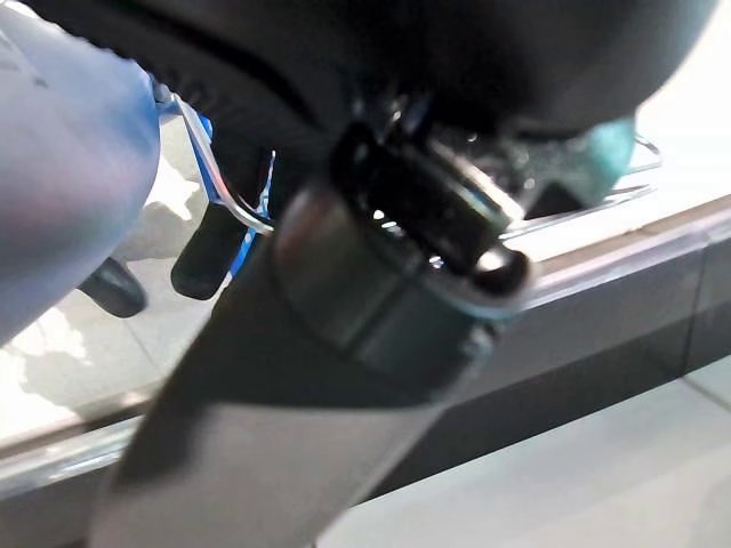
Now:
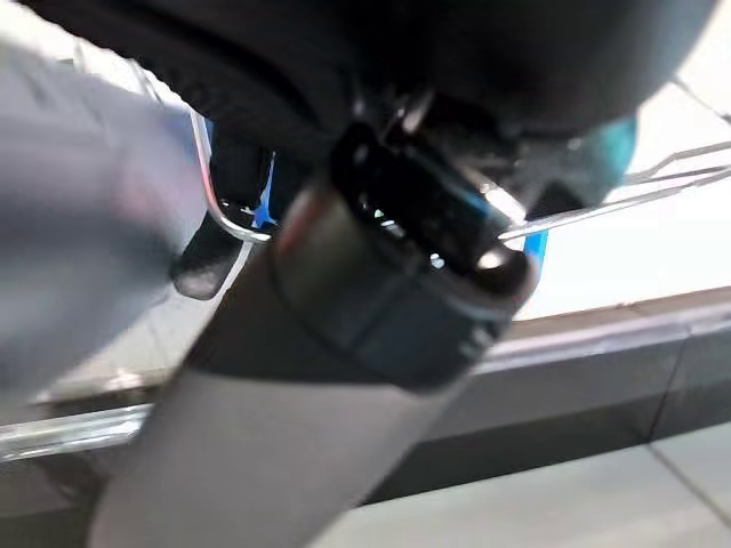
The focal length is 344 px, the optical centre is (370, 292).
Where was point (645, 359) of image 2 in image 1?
[665, 279]
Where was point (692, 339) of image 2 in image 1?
[713, 247]
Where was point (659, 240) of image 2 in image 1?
[658, 151]
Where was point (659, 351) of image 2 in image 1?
[679, 267]
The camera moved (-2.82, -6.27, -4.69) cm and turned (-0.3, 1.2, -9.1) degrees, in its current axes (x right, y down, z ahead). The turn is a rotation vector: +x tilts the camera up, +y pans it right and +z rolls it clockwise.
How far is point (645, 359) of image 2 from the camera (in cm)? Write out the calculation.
Match in image 1: (665, 279)
Lens distortion: small
Without the rotation = (665, 279) rotated by (0.3, -1.2, 9.1) degrees = (651, 323)
Disparity in y = 323 − 359 = -36 px
Pixels from centre = 323 − 292 = 31 px
Depth = (focal length × move down − pixels from centre × move ahead) / disparity = (344 × (-6.27) − 31 × (-4.69)) / (-36) = (-2156.88 − (-145.39)) / (-36) = -2011.49 / (-36) = 55.9 cm
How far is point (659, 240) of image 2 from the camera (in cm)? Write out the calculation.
Match in image 1: (658, 151)
Lens distortion: small
Without the rotation = (658, 151) rotated by (0.3, -1.2, 9.1) degrees = (665, 197)
Disparity in y = 197 − 240 = -43 px
Pixels from centre = 197 − 292 = -95 px
Depth = (focal length × move down − pixels from centre × move ahead) / disparity = (344 × (-6.27) − (-95) × (-4.69)) / (-43) = (-2156.88 − 445.55) / (-43) = -2602.43 / (-43) = 60.5 cm
